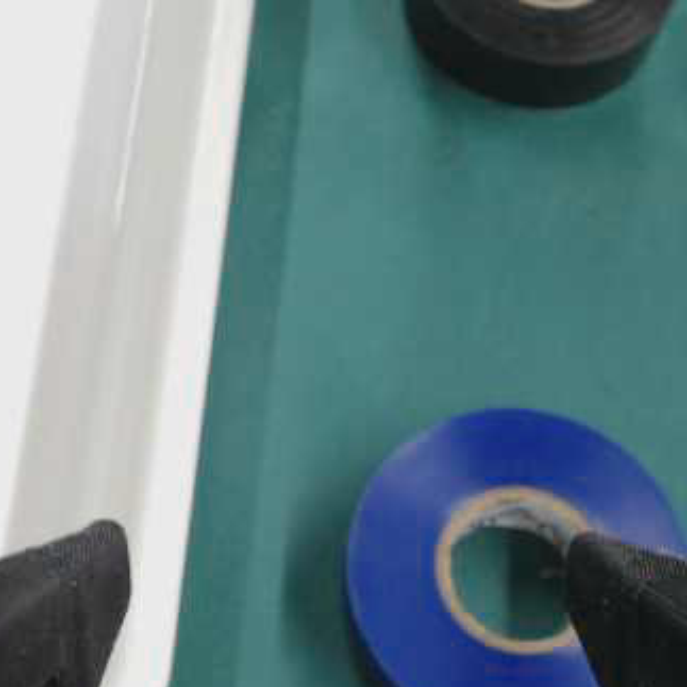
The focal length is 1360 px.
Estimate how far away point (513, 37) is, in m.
0.334
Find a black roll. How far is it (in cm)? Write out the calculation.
Pixel: (522, 52)
Edges: (424, 53), (645, 53)
Apparent size = 645 - 424 = 221 px
Physical size: about 5.6 cm
Distance = focal length * physical size / apparent size = 1360 * 5.6 / 221 = 34.5 cm
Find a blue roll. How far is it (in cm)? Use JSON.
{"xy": [534, 473], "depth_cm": 29.6}
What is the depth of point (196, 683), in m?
0.289
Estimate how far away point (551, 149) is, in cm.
34.5
